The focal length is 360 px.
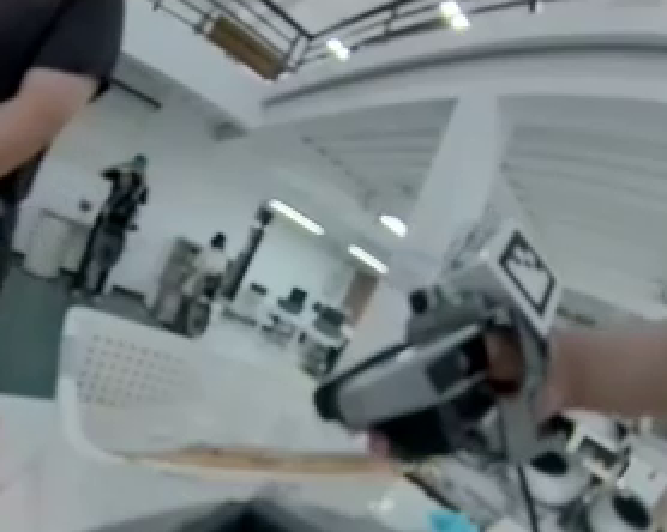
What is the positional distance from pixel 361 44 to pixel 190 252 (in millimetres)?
2968

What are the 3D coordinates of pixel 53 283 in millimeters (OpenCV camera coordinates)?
(-2850, 100, 3008)

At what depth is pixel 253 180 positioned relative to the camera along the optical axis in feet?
15.598

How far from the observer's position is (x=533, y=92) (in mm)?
1608

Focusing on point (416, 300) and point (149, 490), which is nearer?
point (149, 490)

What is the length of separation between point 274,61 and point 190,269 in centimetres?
256.8

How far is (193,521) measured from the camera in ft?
0.246

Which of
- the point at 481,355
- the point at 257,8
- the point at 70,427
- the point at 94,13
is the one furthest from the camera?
the point at 257,8

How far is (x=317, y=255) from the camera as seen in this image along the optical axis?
5979 millimetres

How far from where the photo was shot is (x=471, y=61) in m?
1.913

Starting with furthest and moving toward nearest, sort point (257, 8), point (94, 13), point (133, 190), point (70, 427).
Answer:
point (257, 8), point (133, 190), point (94, 13), point (70, 427)

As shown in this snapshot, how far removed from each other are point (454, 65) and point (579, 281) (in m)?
2.762

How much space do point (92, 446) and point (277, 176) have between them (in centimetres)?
506.5

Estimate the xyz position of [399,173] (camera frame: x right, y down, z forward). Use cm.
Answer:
(69.5, -96.1, 385.8)

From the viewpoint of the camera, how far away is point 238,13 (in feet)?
11.624

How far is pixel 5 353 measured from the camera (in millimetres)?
1493

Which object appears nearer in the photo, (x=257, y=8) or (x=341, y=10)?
(x=257, y=8)

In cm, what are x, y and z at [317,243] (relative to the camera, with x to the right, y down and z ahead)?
(-24.6, -37.3, 594.3)

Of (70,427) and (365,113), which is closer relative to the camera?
(70,427)

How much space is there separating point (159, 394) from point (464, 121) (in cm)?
190.4

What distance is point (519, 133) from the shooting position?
91.63 inches

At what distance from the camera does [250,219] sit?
4.844 m

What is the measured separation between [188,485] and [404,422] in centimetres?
15.7
